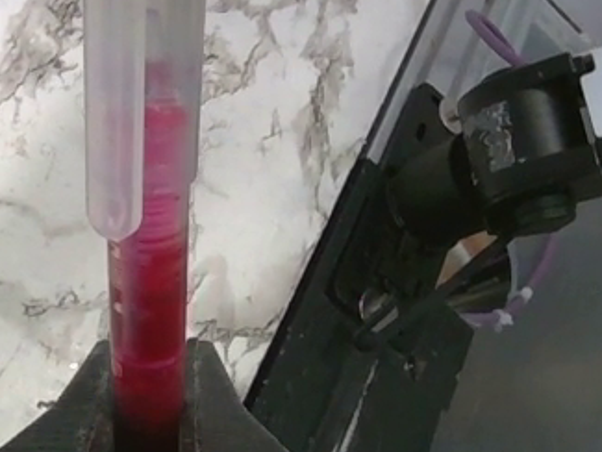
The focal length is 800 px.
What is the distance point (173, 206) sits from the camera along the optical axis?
0.092 m

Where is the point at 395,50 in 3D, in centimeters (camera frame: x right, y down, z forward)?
(6.7, -12.8, 60.7)

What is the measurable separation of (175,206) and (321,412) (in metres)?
0.389

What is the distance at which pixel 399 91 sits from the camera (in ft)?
1.945

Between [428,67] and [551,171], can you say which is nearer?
[551,171]

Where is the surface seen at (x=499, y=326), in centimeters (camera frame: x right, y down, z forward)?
(13.4, 7.0, 57.3)

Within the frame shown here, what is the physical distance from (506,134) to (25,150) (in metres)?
0.256

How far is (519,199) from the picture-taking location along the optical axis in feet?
1.483

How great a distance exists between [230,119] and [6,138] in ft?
0.471

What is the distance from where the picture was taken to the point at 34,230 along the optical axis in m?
0.391

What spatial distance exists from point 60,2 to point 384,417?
0.307m

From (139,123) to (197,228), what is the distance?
36.9 cm

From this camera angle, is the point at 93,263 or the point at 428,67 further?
the point at 428,67

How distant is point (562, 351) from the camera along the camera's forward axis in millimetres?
610

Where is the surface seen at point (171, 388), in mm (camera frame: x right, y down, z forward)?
(-17, 21, 104)

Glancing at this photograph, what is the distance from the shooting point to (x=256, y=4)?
53.4 cm

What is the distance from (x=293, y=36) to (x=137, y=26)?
1.566 feet

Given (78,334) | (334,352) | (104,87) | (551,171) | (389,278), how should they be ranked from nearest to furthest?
(104,87) < (78,334) < (551,171) < (334,352) < (389,278)

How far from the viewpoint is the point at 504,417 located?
0.552 meters

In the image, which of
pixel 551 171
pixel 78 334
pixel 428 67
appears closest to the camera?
pixel 78 334

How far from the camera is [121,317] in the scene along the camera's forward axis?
0.323 feet

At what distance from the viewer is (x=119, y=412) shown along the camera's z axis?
0.102 metres

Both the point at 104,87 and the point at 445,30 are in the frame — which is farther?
the point at 445,30
